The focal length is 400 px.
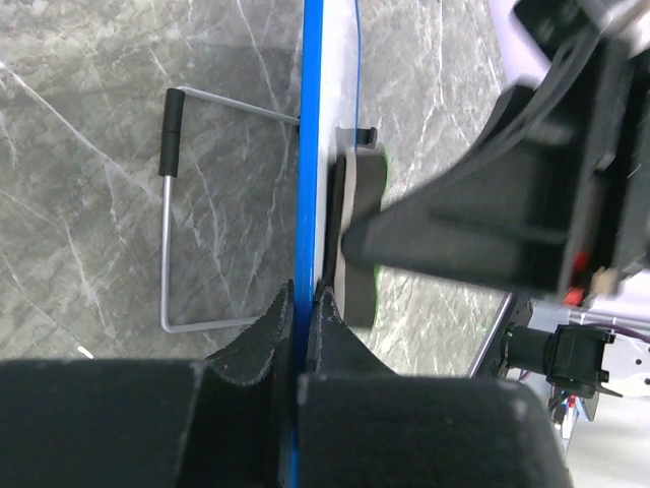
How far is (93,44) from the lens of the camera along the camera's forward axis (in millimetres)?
211

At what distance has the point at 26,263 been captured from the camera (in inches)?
7.78

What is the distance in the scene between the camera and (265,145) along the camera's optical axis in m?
0.291

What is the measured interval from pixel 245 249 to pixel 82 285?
0.104m

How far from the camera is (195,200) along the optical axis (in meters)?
0.257

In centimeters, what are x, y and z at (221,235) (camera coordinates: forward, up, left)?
(27.1, 0.8, 6.9)

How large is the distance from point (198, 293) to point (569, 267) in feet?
0.691

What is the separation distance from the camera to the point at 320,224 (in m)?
0.137

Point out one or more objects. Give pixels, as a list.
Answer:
- wire stand [165,255]

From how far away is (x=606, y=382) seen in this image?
1.555 feet

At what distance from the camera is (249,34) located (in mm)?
276

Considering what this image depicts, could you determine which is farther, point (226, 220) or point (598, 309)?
point (598, 309)

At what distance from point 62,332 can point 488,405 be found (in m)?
0.237

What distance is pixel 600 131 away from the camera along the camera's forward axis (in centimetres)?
13.7

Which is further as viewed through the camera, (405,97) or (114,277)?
(405,97)

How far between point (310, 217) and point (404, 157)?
30.9 cm

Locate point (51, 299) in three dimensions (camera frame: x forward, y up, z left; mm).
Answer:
(206, -28, 142)

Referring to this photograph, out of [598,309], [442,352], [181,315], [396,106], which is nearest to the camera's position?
[181,315]
